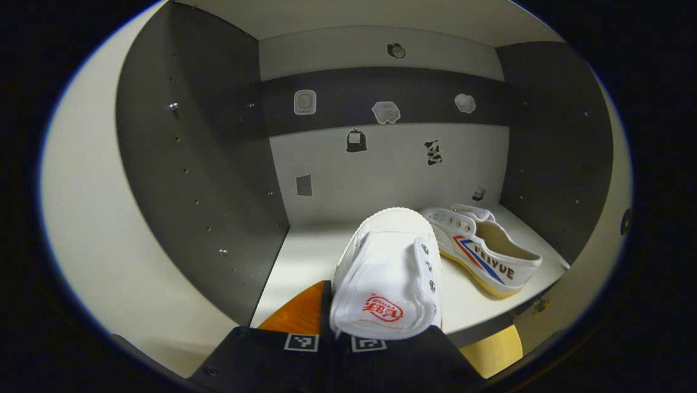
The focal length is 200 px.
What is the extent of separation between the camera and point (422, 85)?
0.903 ft

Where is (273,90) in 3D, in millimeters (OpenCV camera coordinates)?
(-120, -197, 263)

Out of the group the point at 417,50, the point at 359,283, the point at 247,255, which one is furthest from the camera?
the point at 417,50

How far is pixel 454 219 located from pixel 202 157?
1.024 ft

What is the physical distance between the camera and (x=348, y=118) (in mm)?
300

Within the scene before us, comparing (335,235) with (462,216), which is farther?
(335,235)

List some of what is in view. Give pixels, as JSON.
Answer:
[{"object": "red heel logo", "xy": [384, 310]}]

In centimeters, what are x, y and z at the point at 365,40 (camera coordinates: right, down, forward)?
(3.6, -29.7, 23.3)

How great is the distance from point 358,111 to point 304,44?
0.169 meters

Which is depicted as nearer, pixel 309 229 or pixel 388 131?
pixel 388 131

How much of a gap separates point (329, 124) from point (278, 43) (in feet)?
0.656

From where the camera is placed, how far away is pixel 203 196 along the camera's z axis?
13.3 cm

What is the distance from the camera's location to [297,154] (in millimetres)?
320

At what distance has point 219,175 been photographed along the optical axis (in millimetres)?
160

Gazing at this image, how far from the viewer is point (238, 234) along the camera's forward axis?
186 mm

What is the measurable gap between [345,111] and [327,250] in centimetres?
26.1

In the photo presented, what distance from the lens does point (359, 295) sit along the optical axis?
0.100 meters

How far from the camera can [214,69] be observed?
0.126 metres
